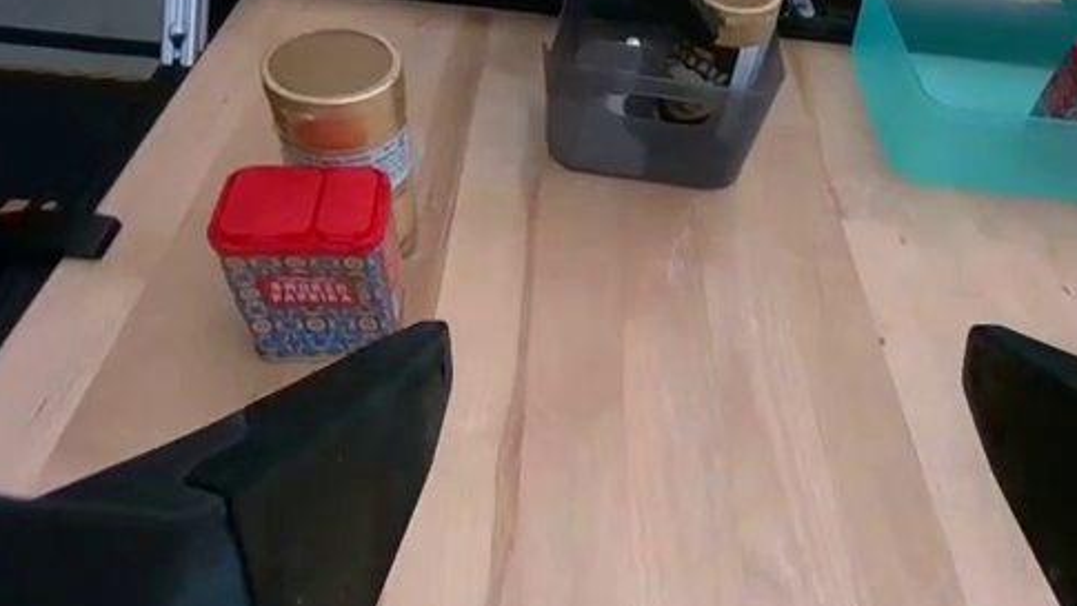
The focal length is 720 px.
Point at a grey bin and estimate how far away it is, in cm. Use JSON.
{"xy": [607, 87], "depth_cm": 39.8}
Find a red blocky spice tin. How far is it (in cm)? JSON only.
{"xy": [303, 220], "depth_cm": 28.6}
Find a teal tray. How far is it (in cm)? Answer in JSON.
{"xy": [962, 43], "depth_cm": 60.3}
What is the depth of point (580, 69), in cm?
39.2
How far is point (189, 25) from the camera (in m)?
0.468
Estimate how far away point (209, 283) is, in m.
0.354
